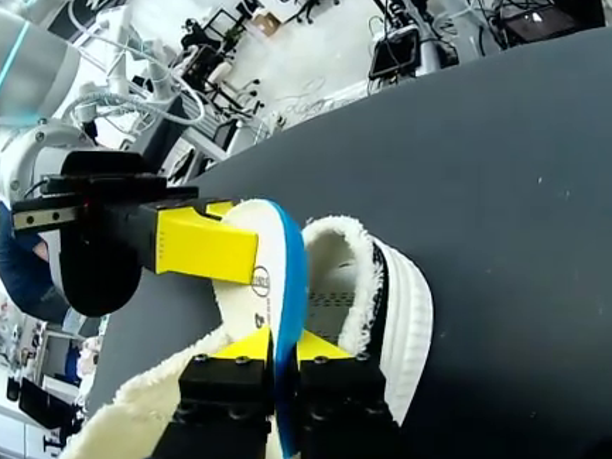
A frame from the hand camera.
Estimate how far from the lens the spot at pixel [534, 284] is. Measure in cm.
10.4
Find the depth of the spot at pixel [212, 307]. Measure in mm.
255
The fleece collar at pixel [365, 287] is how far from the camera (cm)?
11.3
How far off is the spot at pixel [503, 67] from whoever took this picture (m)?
0.154
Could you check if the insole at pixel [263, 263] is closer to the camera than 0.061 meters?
no
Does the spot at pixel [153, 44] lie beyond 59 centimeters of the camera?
yes
